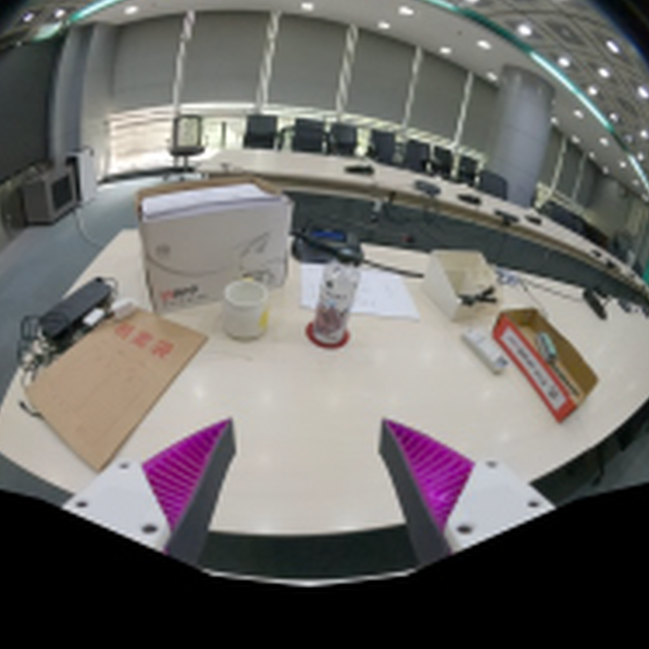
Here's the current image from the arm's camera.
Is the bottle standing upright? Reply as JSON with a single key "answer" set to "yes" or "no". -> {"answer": "yes"}
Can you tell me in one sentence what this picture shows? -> A gripper with two purple-lined fingers faces a pale table holding boxes, a mug, a bottle and a brown envelope, in a conference room with rows of chairs behind.
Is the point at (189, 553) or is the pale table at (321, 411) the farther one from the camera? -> pale table at (321, 411)
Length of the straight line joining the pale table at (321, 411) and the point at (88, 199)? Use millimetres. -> 4349
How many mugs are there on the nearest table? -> There is one mug on the nearest table.
